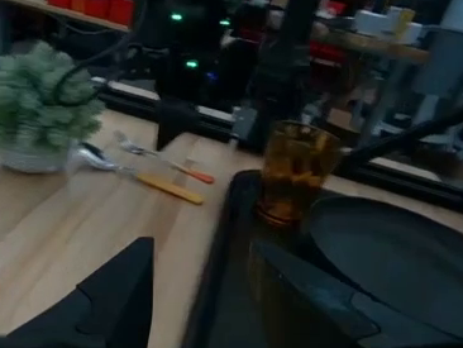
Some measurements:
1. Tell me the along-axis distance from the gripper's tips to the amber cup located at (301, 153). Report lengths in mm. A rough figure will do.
357mm
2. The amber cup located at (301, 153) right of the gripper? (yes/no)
Yes
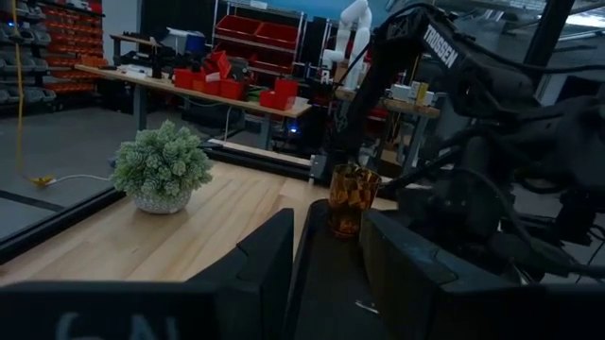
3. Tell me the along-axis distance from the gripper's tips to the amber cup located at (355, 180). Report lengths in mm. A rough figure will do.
381mm
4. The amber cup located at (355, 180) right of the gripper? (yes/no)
Yes
